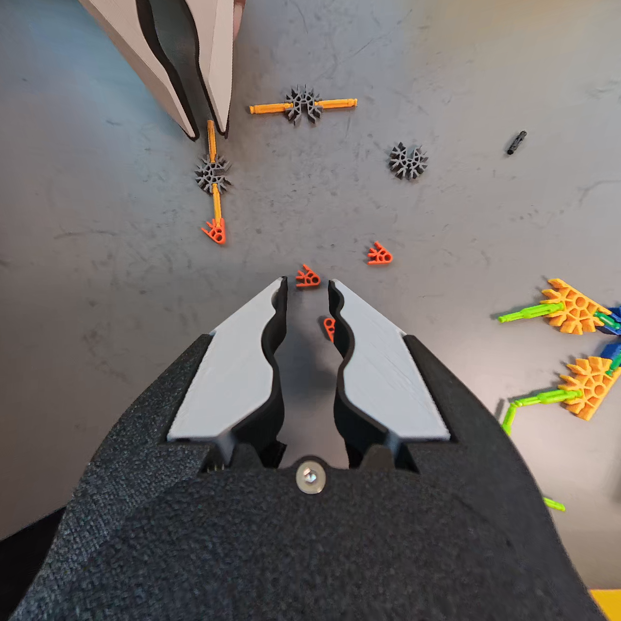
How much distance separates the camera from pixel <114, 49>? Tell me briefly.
Relative to the camera, pixel <114, 49> sits at a depth of 6.1 in.
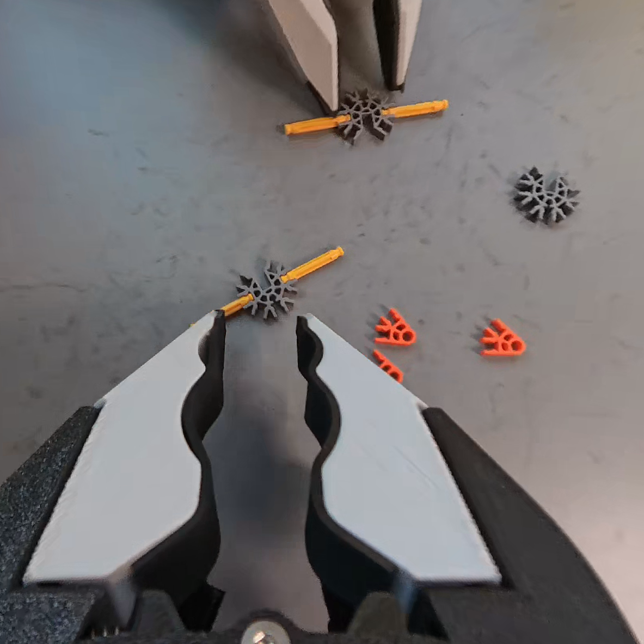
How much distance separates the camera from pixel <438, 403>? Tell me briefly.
Relative to the camera, pixel <438, 403> sits at a depth of 6.4 in.
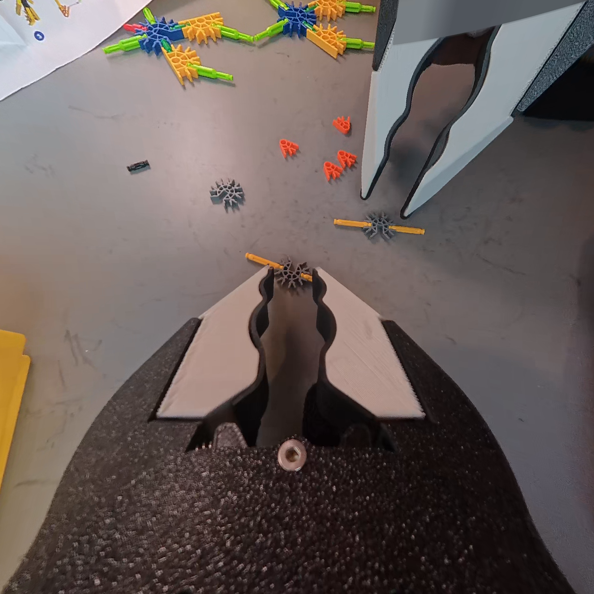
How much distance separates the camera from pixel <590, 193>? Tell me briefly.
Relative to the camera, pixel <590, 193> sits at a depth of 7.6 in.
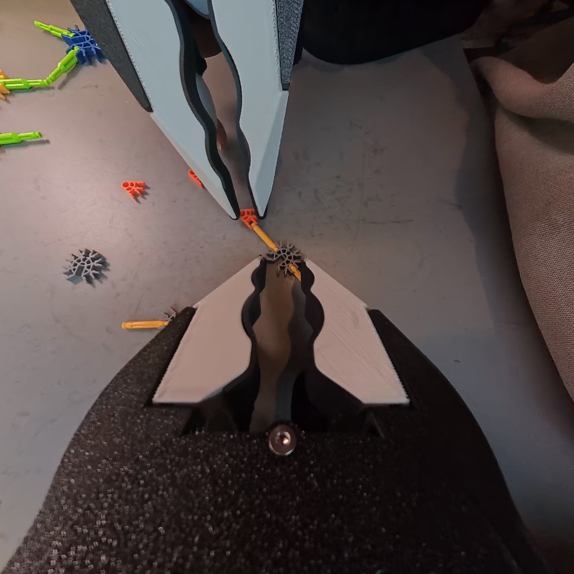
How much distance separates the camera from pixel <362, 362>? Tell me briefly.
Relative to the camera, pixel <362, 362> sits at a depth of 2.9 in.
